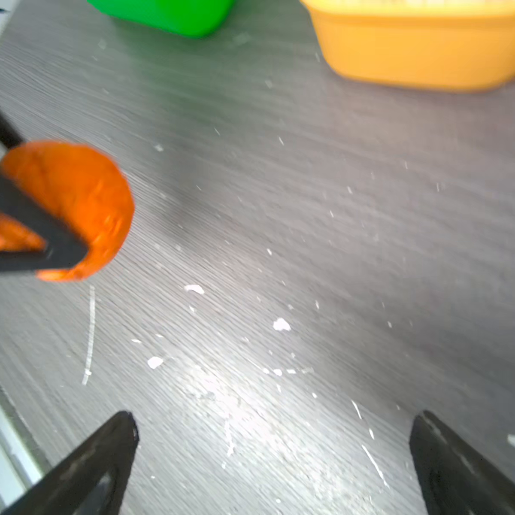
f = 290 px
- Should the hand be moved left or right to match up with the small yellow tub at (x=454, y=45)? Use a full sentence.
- Relative to the gripper, the small yellow tub at (x=454, y=45) is on the right.
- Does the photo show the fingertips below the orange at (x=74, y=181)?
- Yes.
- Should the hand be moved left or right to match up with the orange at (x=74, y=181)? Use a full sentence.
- Relative to the gripper, the orange at (x=74, y=181) is on the left.
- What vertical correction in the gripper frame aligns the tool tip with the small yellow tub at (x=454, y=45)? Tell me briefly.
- The gripper should go 11.4 centimeters up.
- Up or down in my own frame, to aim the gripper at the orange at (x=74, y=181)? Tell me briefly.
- The gripper should go up.
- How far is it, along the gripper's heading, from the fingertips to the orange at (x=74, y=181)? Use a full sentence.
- Depth-wise, along the approach, the orange at (x=74, y=181) lies in front of the fingers by 7.3 centimeters.
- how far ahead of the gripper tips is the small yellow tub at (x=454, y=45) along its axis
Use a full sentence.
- Counting only the direction the gripper points, the small yellow tub at (x=454, y=45) is ahead of the jaw tips by 12.2 centimeters.
